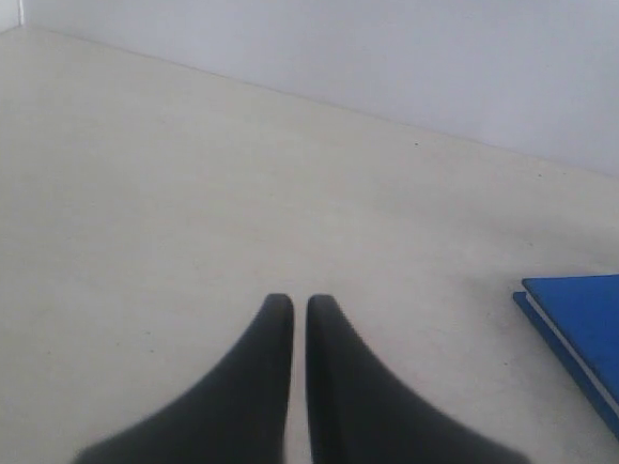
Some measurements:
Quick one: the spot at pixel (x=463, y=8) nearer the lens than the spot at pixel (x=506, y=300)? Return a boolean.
False
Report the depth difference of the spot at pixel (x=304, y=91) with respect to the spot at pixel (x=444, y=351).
The spot at pixel (x=304, y=91) is farther by 317 mm.
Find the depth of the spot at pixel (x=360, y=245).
It's 461 mm away.
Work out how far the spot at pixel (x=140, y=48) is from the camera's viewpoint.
Close to 705 mm.
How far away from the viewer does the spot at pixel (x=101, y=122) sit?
The spot at pixel (x=101, y=122) sits about 542 mm away.
